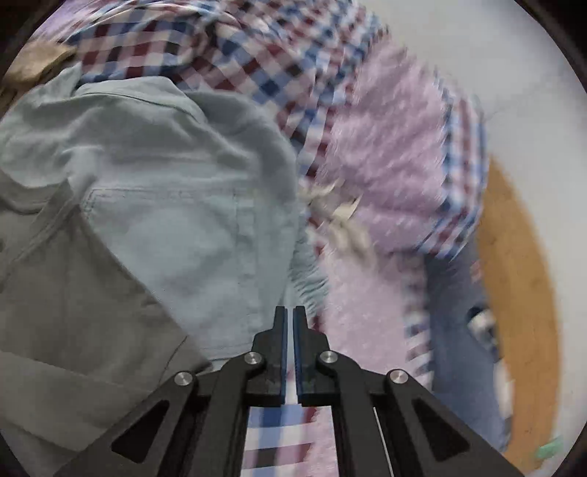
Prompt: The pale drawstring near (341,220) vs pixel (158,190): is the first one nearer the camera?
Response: No.

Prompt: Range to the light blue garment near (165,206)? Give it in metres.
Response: The camera is 0.172 metres from the light blue garment near (165,206).

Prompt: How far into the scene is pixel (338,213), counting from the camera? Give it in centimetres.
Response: 34.1 centimetres or so.

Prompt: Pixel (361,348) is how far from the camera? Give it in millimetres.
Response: I'd say 281 millimetres.

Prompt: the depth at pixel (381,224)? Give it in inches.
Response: Maybe 14.5 inches.

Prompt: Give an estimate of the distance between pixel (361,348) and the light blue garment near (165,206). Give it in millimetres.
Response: Straight line: 288 millimetres.

